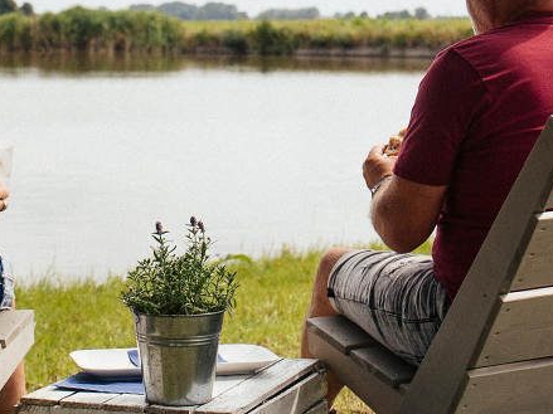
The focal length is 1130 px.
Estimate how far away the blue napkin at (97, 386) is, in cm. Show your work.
Opposite edges: (50, 384), (143, 387)
Physical size ≈ 25.7 cm
Size in the image = √((143 − 50)² + (387 − 384)²) = 93 px
Distance from the camera = focal length × physical size / size in the image = 1130 × 25.7 / 93 = 312.3 cm
